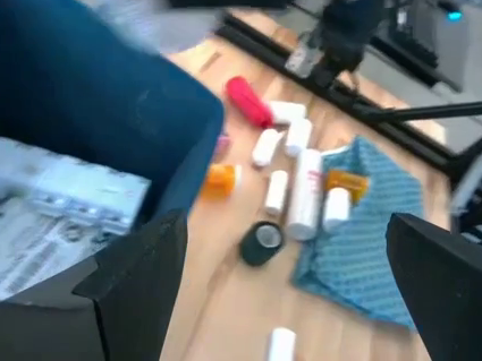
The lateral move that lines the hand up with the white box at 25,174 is 0.22 m to the left.
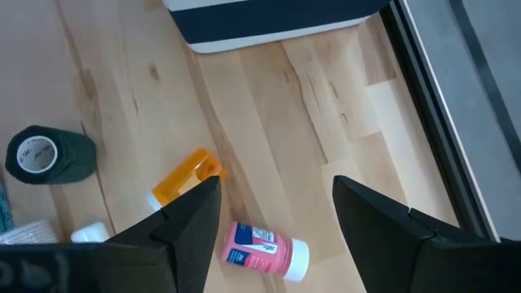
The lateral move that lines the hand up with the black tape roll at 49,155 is 0.19 m to the left.
